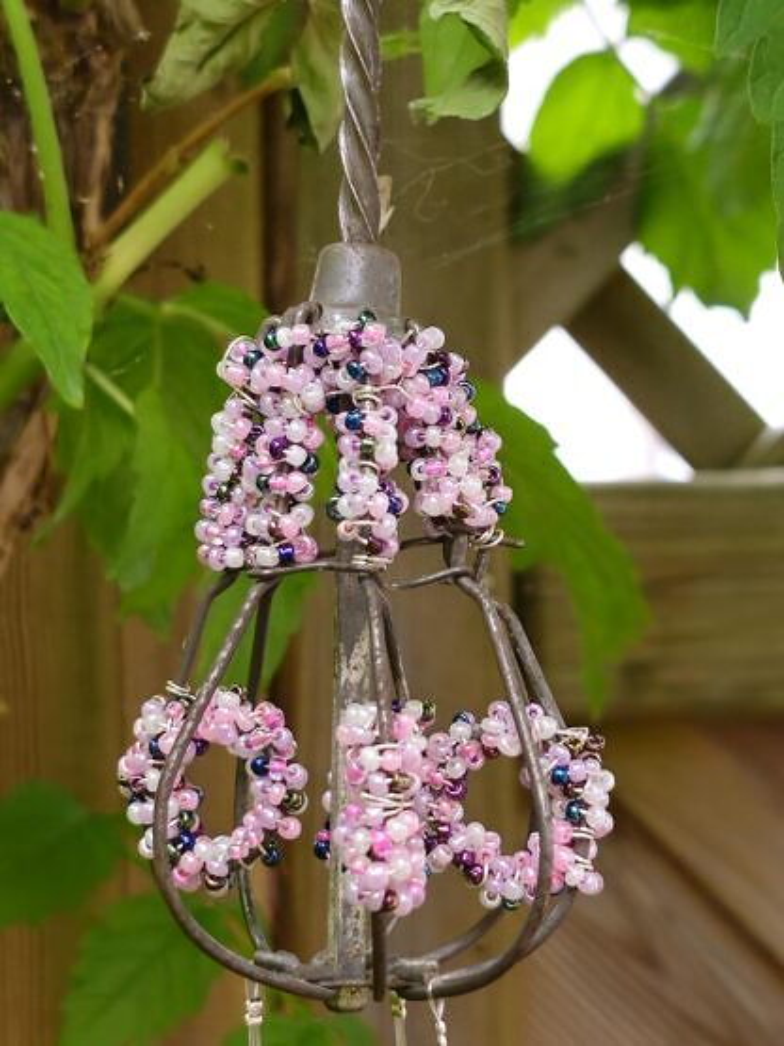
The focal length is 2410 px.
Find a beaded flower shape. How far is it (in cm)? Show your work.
Position in the image: (370, 443)
Edges: (208, 473), (475, 413)
Size in pixels = √((475 − 208)² + (473 − 413)²) = 274 px
Actual size ≈ 3.6 cm
Distance = focal length × actual size / size in pixels = 2410 × 3.6 / 274 = 31.7 cm
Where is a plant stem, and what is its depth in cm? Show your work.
Position in the image: (185, 153)
Edges: (91, 242), (285, 68)
Size in pixels = √((285 − 91)² + (242 − 68)²) = 261 px
Actual size ≈ 4.5 cm
Distance = focal length × actual size / size in pixels = 2410 × 4.5 / 261 = 41.6 cm
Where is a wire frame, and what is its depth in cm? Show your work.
Position in the image: (387, 683)
Edges: (360, 1007), (372, 562)
Size in pixels = √((372 − 360)² + (1007 − 562)²) = 445 px
Actual size ≈ 5.9 cm
Distance = focal length × actual size / size in pixels = 2410 × 5.9 / 445 = 32.0 cm
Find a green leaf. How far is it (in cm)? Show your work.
Position in the image: (568, 541)
Edges: (485, 383), (605, 700)
Size in pixels = √((605 − 485)² + (700 − 383)²) = 339 px
Actual size ≈ 6.1 cm
Distance = focal length × actual size / size in pixels = 2410 × 6.1 / 339 = 43.4 cm
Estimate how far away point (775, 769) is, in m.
0.52
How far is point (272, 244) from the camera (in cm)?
50.7
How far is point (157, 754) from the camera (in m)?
0.32
